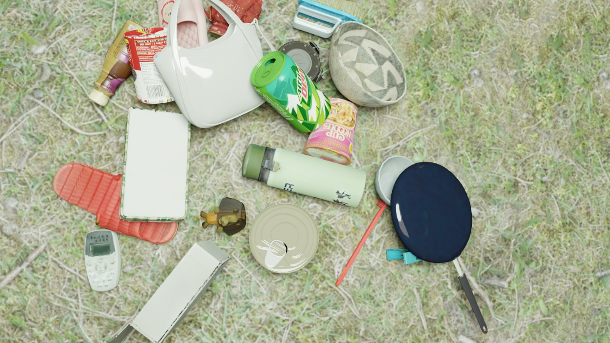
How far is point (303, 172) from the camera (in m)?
0.792
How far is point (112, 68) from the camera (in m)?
0.789
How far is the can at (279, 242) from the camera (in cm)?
82.8
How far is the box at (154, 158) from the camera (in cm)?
79.4
